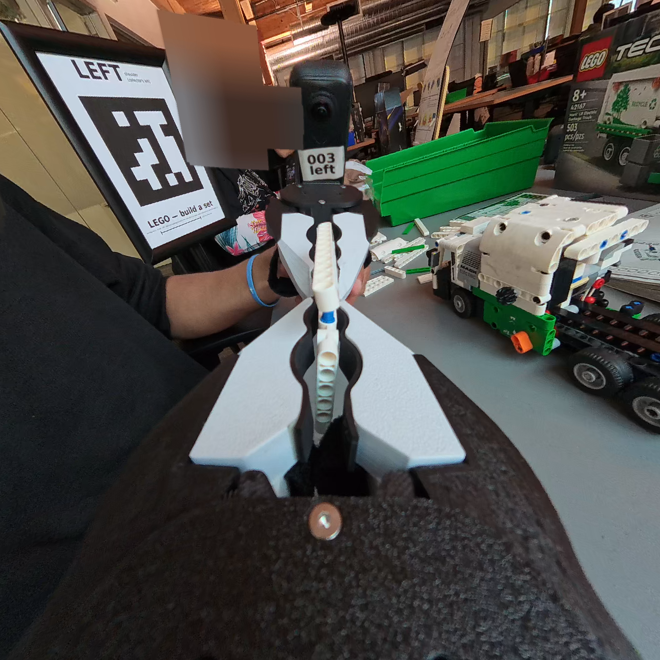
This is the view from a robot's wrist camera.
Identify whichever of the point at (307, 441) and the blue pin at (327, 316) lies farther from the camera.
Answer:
The blue pin at (327, 316).
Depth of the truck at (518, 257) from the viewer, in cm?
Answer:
18.8 centimetres.
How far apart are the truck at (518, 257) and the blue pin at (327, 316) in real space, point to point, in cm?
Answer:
16.2 centimetres.
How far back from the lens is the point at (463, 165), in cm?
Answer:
48.1 centimetres.
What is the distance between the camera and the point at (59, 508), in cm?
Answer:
18.2 centimetres.
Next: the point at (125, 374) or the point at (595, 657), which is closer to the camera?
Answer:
The point at (595, 657).
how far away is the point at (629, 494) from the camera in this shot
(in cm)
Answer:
13.8 centimetres.
